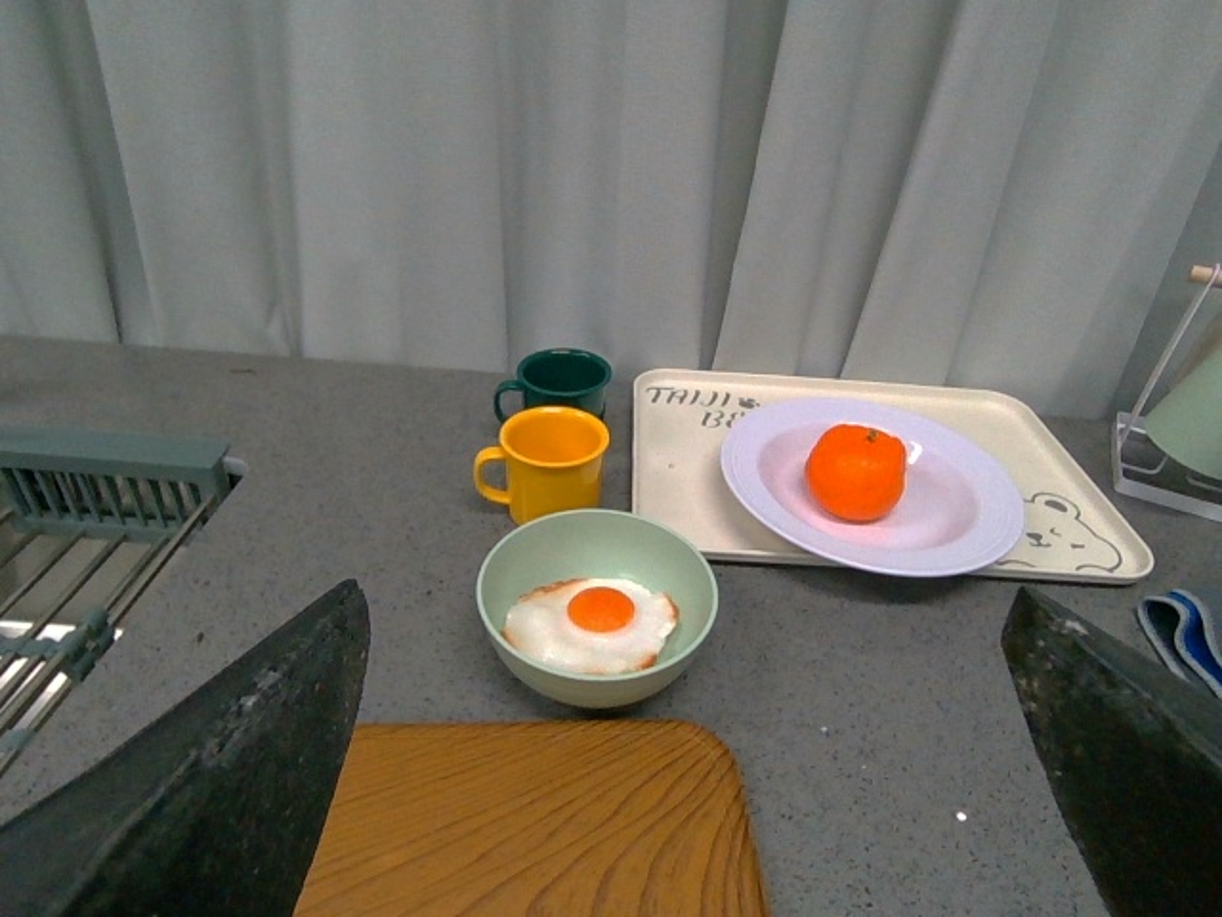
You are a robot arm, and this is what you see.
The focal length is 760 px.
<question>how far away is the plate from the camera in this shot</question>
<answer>Roughly 58.4cm</answer>
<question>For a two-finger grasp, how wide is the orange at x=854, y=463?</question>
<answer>Roughly 6.9cm</answer>
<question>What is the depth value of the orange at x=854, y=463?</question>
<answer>Roughly 54.7cm</answer>
